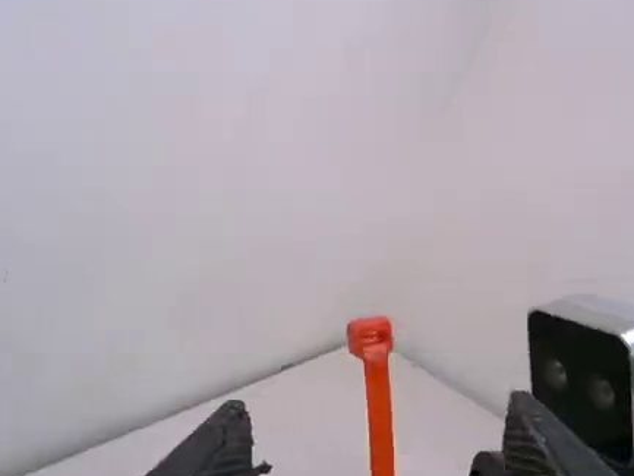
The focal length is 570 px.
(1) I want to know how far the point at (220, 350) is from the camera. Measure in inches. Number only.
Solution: 29.4
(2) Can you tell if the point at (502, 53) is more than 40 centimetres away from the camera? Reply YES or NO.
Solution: YES
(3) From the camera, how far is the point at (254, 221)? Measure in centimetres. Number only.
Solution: 69.3
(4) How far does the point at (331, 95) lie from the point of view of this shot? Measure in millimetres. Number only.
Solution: 708
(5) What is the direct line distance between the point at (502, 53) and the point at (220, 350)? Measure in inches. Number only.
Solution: 25.6
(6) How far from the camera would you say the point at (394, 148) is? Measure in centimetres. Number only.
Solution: 88.1
